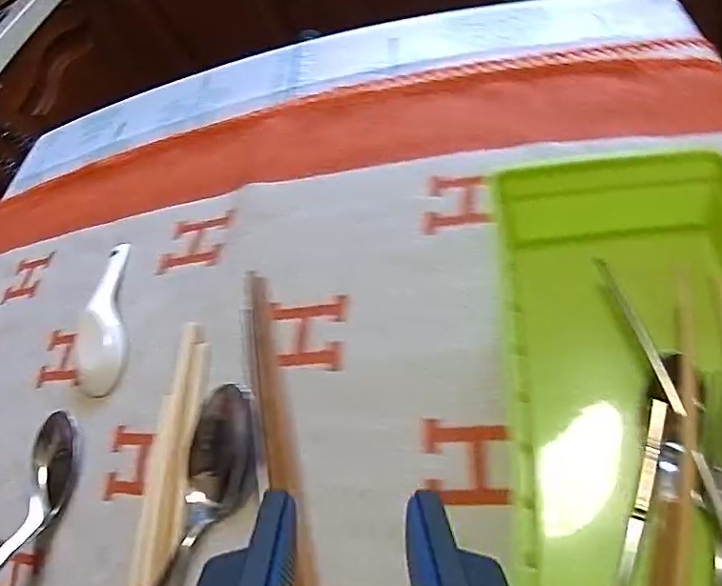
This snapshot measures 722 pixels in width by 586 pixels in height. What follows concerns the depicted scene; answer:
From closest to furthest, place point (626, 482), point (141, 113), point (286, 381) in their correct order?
point (626, 482) → point (286, 381) → point (141, 113)

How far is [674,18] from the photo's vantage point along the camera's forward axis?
1.238ft

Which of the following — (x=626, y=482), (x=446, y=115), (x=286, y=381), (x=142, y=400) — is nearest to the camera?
(x=626, y=482)

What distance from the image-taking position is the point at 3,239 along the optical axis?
478 mm

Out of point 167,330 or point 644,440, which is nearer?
point 644,440

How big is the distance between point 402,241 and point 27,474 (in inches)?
10.47

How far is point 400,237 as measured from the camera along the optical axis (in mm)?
318

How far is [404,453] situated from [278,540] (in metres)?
0.153

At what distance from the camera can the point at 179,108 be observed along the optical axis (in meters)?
0.497

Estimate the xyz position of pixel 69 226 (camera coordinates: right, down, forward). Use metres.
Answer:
(-0.241, -0.060, 0.441)

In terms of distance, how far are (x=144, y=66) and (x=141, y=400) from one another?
91.8 centimetres

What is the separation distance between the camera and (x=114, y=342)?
0.328 metres

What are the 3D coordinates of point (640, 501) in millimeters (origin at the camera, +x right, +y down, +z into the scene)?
(106, 76, 192)

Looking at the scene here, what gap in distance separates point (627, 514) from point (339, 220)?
0.223 metres

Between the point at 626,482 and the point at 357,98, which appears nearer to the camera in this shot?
the point at 626,482

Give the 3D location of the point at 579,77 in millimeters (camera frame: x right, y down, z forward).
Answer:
(145, -147, 355)

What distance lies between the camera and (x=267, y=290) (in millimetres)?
324

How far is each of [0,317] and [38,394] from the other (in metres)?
0.112

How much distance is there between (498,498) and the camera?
0.221 m

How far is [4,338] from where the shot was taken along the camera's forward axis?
38.9 centimetres

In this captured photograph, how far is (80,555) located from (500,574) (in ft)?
0.855

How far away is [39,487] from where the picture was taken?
0.291 metres
